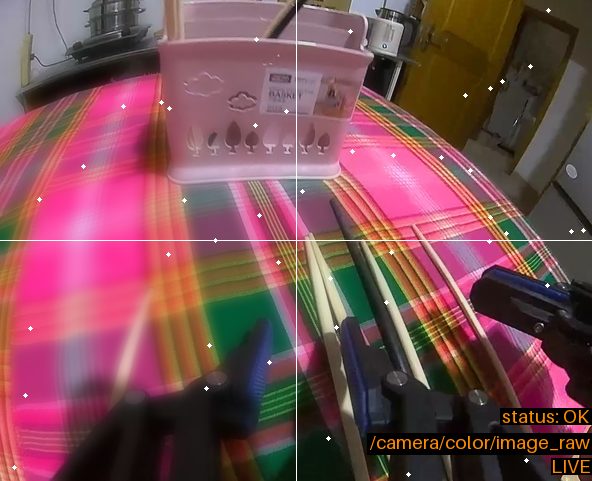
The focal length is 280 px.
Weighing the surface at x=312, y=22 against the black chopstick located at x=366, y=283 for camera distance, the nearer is the black chopstick located at x=366, y=283.
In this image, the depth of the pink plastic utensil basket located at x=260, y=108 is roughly 0.172 m.
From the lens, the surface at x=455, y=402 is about 0.063 m away.
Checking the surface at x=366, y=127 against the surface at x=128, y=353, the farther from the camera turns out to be the surface at x=366, y=127.
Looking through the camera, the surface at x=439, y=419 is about 0.058 m away.
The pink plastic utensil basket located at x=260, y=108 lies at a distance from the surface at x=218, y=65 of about 0.043 m.
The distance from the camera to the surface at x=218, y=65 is 0.141 m.
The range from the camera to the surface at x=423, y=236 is 0.194 m.
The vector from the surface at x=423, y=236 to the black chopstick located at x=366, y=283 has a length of 0.070 m.
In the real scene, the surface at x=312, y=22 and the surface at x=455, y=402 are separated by 0.284 m, point to point.
